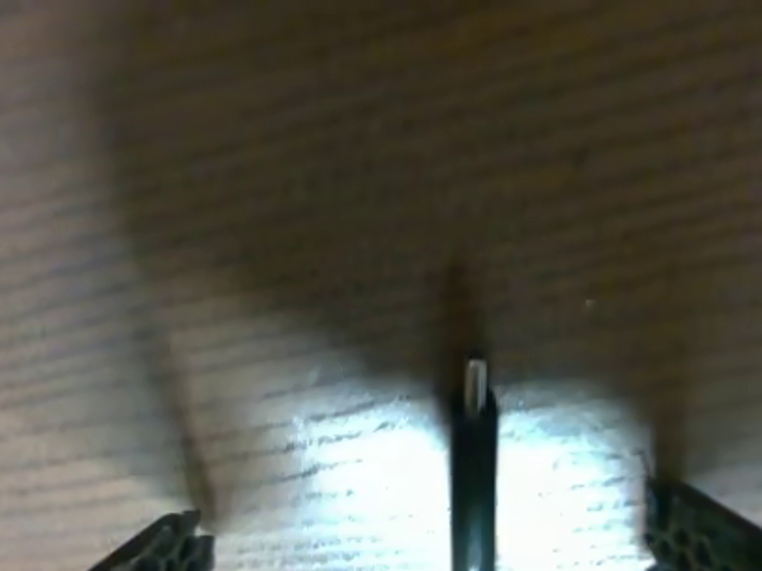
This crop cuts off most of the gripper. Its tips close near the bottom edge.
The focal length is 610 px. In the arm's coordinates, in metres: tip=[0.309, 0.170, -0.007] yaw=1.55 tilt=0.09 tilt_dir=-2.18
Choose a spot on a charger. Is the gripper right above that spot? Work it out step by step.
Charger: at (470, 487)
Going straight down, the gripper lands at: (404, 542)
Error right in the image: about 0.010 m
Error up in the image: about 0.014 m
Image right, in the arm's axes = (cos(yaw), sin(yaw)) = (cos(1.55), sin(1.55)) = (0.021, 1.000)
Image up, in the arm's axes = (-sin(yaw), cos(yaw)) = (-1.000, 0.021)
Move = error right * image right + error up * image up = 0.010 * (0.021, 1.000) + 0.014 * (-1.000, 0.021) = (-0.014, 0.010) m
Goal = tip + move = (0.309, 0.170) + (-0.014, 0.010) = (0.295, 0.180) m
Length of the move = sqrt((-0.014)^2 + 0.010^2) = 0.017 m
Lined up (within 0.02 m)? 0.017 < 0.02, so yes
